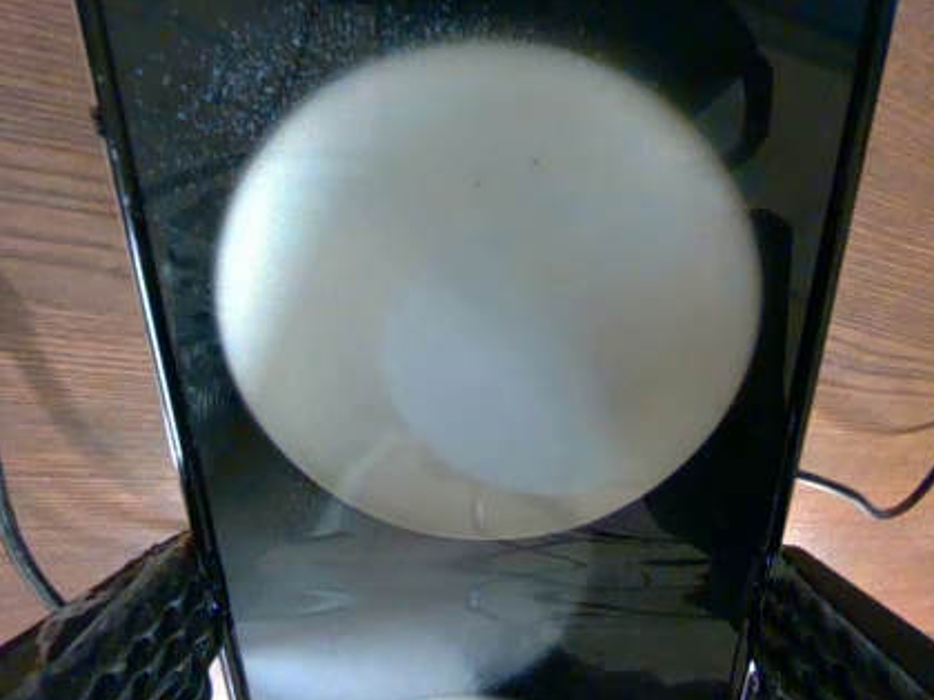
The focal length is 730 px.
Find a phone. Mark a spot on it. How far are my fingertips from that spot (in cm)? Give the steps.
Where the fingertips would meet: pixel (491, 581), depth ~ 9.5 cm
Phone: pixel (574, 623), depth ~ 9.2 cm
Forward = object depth - fingertip depth = 9.2 - 9.5 = -0.3 cm
Right of the fingertips ~ 1.1 cm
Down from the fingertips ~ 0.4 cm
Straight-line distance = sqrt(forward**2 + right**2 + down**2) = sqrt((-0.3)**2 + 1.1**2 + 0.4**2) = 1.2 cm
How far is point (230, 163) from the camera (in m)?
0.066
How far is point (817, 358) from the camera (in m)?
0.077
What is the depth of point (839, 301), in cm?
26.5
